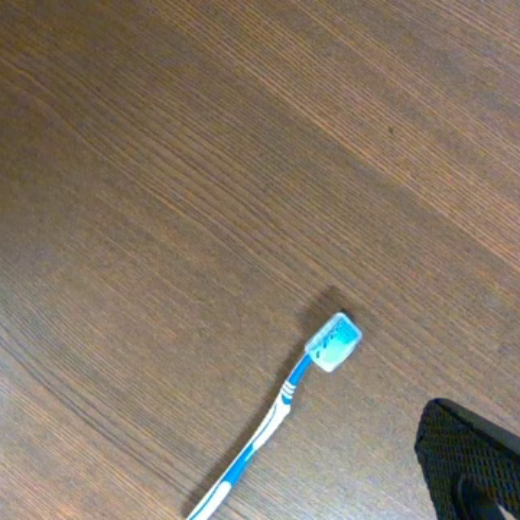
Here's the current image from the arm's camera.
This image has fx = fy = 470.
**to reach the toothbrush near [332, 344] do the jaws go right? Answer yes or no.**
yes

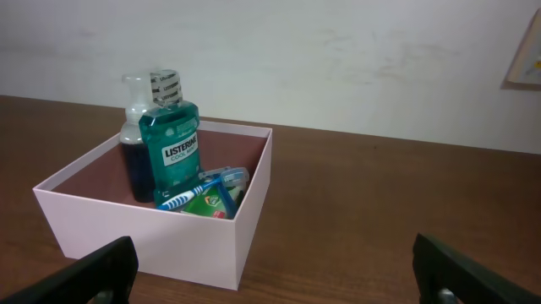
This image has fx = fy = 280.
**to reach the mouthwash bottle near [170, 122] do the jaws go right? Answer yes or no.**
no

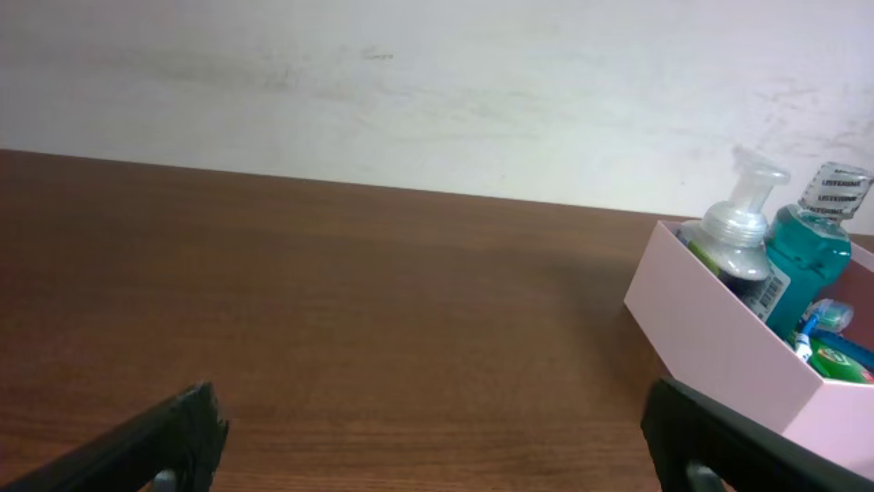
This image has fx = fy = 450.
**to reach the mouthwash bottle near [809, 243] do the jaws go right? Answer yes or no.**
yes

